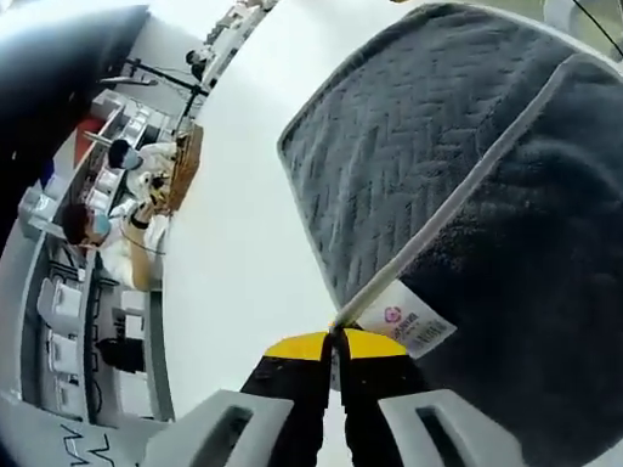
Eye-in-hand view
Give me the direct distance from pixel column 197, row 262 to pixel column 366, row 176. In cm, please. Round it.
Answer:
About 54 centimetres
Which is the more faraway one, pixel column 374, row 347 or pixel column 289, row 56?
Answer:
Pixel column 289, row 56
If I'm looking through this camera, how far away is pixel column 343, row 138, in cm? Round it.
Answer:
About 28 centimetres
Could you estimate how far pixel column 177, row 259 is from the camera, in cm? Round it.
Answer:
About 83 centimetres
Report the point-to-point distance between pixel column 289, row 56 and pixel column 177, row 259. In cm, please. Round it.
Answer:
About 74 centimetres
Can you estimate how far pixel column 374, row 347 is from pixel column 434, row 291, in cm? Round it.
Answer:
About 10 centimetres
